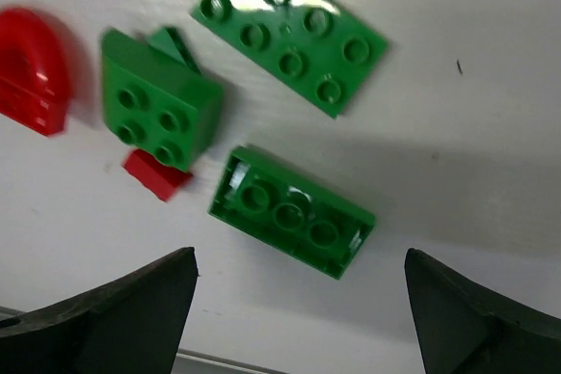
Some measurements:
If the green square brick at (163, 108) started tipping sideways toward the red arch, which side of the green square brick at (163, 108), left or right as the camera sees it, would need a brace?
left
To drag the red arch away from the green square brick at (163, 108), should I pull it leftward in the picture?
yes
